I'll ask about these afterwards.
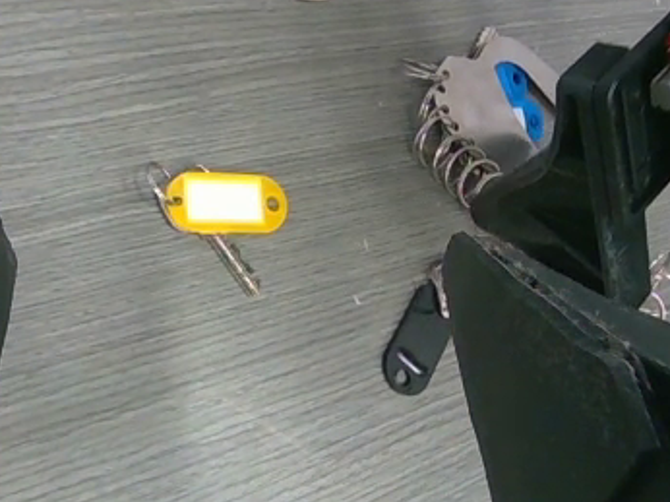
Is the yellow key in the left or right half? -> left
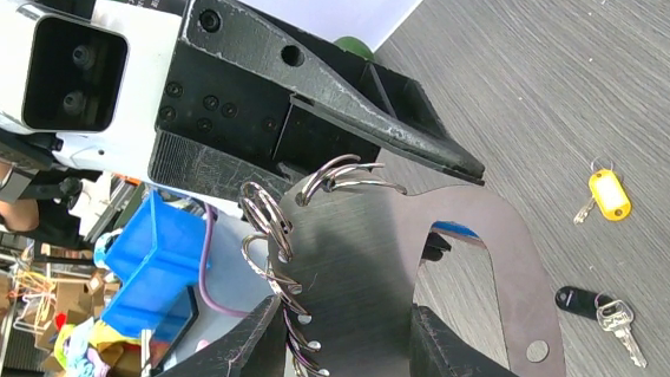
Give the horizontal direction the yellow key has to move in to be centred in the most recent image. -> left
